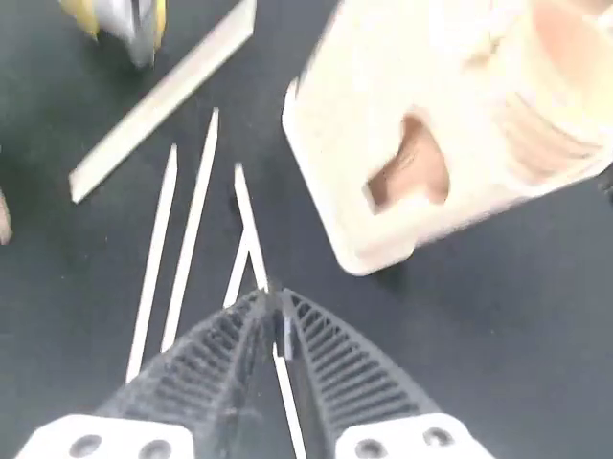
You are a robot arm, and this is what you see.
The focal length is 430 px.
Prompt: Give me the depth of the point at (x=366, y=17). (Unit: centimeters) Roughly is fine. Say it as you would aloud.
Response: twenty-two centimetres

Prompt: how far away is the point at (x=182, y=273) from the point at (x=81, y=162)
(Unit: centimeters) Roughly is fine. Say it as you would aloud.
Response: nine centimetres

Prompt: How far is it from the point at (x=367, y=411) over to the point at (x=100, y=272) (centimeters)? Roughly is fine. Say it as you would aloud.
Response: twenty-one centimetres

